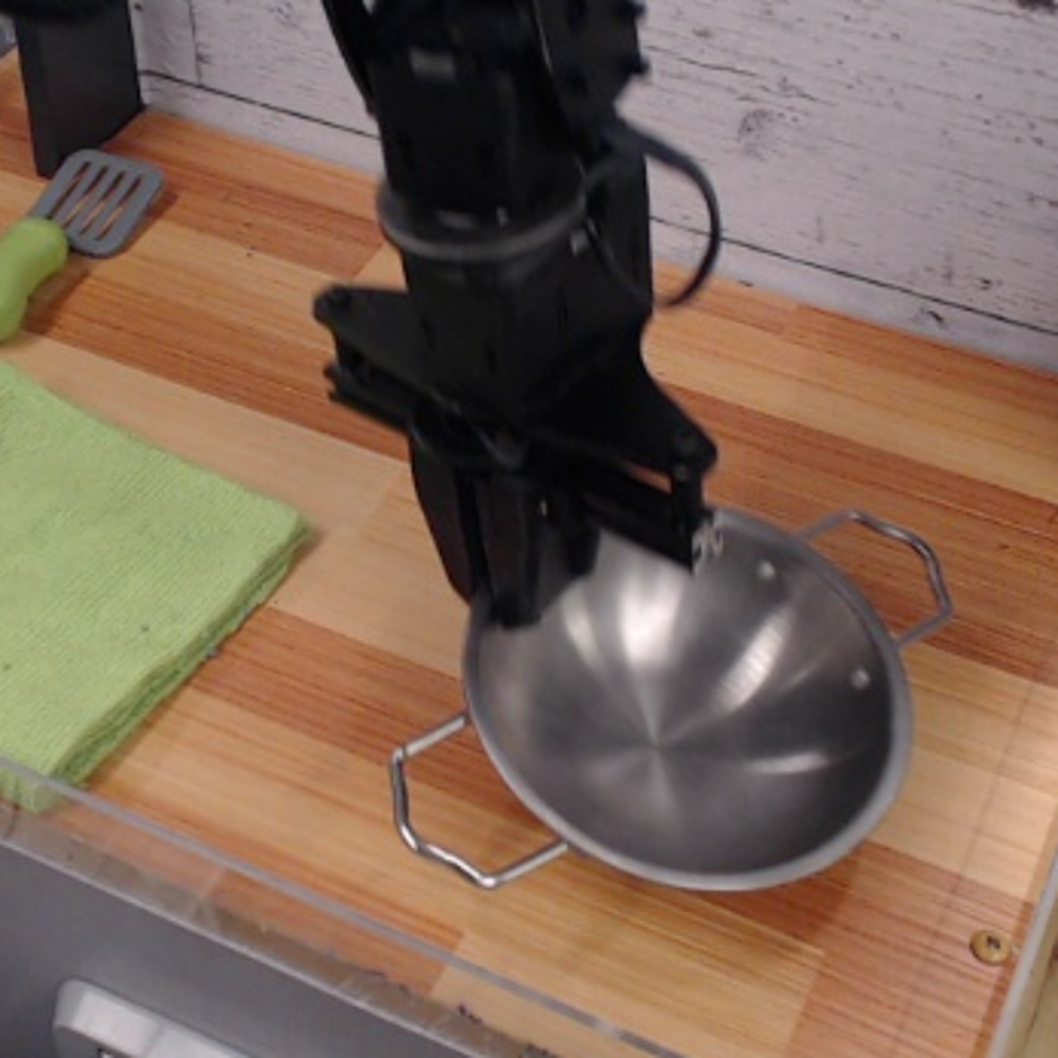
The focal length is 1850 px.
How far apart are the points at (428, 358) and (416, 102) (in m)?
0.06
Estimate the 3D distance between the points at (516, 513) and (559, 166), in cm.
7.5
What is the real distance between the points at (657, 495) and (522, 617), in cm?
5.3
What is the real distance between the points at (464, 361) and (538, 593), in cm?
6.0
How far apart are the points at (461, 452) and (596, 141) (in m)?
0.07
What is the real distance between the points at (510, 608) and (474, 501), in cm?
2.6
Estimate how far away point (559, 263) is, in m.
0.36
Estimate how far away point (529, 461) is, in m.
0.38
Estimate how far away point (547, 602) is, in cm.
40.6
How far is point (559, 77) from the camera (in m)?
0.32
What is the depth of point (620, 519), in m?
0.38
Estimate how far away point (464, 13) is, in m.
0.33
